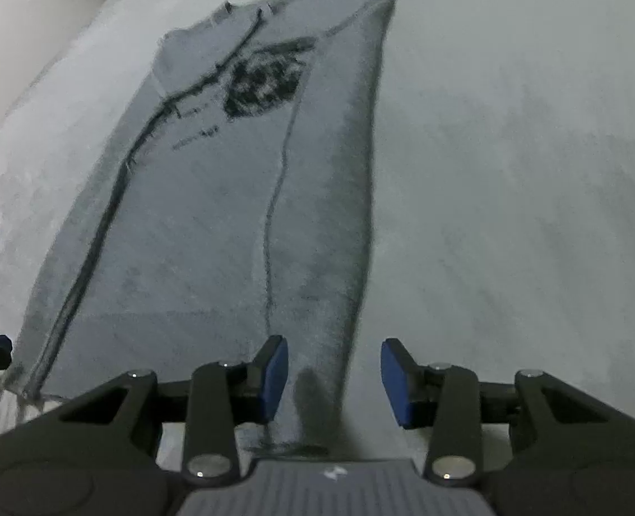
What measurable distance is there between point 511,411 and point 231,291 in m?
0.162

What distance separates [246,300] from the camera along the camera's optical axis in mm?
207

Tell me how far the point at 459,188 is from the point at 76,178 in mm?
412

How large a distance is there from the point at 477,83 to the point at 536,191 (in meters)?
0.096

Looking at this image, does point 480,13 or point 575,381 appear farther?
point 480,13

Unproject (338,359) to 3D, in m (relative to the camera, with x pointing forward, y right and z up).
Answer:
(0.168, 0.008, -0.042)

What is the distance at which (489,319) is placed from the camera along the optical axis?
15.3 centimetres

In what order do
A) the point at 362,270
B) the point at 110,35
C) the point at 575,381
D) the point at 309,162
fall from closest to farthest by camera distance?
the point at 575,381 < the point at 362,270 < the point at 309,162 < the point at 110,35

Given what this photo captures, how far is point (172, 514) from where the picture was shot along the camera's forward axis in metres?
0.047

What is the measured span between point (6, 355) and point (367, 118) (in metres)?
0.302

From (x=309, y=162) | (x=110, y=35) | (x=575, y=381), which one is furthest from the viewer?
(x=110, y=35)

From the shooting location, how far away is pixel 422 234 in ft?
0.616

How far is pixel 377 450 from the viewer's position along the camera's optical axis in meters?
0.143

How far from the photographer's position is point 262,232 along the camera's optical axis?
0.225 meters

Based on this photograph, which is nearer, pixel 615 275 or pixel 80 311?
pixel 615 275

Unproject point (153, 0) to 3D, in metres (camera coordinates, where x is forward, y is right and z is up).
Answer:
(0.929, -0.464, 0.707)

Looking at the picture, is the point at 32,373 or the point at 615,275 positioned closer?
the point at 615,275

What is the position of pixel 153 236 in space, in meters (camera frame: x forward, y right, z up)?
(0.272, -0.113, 0.014)

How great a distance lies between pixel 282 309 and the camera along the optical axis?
19.1cm

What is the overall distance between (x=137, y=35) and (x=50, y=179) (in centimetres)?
44.4

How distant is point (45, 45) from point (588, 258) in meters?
2.346

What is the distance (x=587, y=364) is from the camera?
126 millimetres

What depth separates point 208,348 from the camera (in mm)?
202
